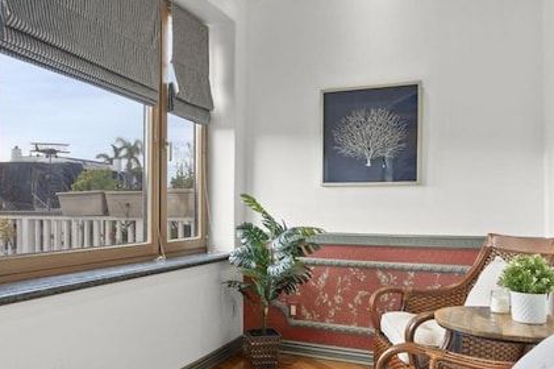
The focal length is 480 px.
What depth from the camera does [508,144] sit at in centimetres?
327

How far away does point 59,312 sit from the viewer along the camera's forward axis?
2.14m

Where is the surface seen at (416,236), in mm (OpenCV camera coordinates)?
(992, 374, 3423)

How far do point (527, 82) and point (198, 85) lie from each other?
2.29 meters

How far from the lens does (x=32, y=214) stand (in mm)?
2324

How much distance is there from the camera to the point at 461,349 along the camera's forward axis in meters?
2.18

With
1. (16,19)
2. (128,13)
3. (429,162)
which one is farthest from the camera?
(429,162)

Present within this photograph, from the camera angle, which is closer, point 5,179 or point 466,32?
point 5,179

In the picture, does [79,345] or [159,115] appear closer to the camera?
[79,345]

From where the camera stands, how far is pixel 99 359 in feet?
7.75

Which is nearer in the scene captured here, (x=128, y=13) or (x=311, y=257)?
(x=128, y=13)

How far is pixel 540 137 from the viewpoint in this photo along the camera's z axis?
3.21 metres

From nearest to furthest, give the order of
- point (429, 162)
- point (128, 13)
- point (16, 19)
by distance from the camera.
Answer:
1. point (16, 19)
2. point (128, 13)
3. point (429, 162)

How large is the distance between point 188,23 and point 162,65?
0.46 metres

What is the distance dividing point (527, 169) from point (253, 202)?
1874 mm

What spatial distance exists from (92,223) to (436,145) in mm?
2354

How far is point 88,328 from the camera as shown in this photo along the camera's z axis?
7.56 ft

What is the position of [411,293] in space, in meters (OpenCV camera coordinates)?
(0.81, 0.66, 2.87)

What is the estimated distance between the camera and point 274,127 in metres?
3.90

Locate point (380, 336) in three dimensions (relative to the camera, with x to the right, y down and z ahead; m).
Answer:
(0.61, 0.89, 2.78)

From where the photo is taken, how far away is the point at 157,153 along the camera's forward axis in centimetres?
322

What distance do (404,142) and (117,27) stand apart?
207cm

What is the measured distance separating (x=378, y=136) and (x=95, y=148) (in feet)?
6.47
